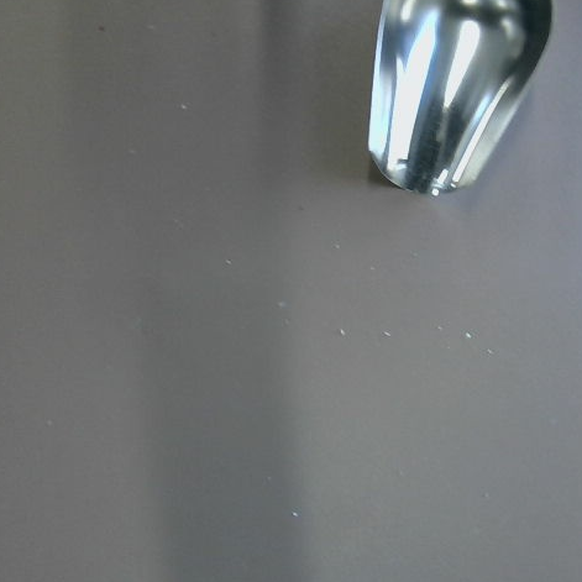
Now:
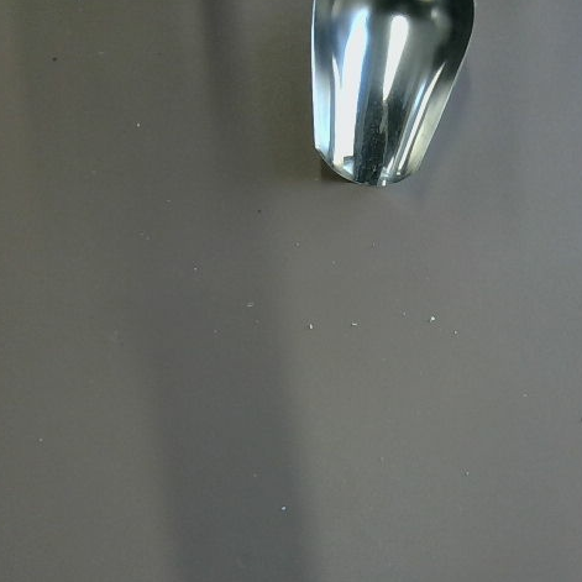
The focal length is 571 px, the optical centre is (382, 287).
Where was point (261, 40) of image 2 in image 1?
[321, 30]
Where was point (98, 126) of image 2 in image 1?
[142, 103]
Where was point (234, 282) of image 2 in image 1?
[269, 279]
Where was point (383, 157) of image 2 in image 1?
[435, 165]
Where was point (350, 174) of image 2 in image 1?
[400, 181]
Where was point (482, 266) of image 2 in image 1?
[524, 287]
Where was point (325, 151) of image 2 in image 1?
[379, 154]
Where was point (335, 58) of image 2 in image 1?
[400, 60]
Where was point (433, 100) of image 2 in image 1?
[496, 113]
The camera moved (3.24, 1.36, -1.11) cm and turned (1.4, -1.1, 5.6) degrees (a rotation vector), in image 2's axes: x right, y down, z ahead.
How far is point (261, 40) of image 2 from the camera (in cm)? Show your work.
Same point in image 1: (321, 30)
Lens distortion: small
With the camera's turn undone = (321, 30) rotated by (-1.4, 1.1, -5.6) degrees = (309, 54)
Disparity in x = 309 - 261 = 48 px
Pixels from centre = 309 - 382 = -73 px
Depth = (focal length * move right - pixels from centre * move ahead) / disparity = (571 * 3.24 - (-73) * (-1.11)) / 48 = (1850.04 - 81.03) / 48 = 1769.01 / 48 = 36.9 cm
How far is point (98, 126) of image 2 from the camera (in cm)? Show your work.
Same point in image 1: (142, 103)
Lens distortion: small
With the camera's turn undone = (142, 103) rotated by (-1.4, 1.1, -5.6) degrees = (141, 143)
Disparity in x = 141 - 98 = 43 px
Pixels from centre = 141 - 382 = -241 px
Depth = (focal length * move right - pixels from centre * move ahead) / disparity = (571 * 3.24 - (-241) * (-1.11)) / 43 = (1850.04 - 267.51) / 43 = 1582.53 / 43 = 36.8 cm
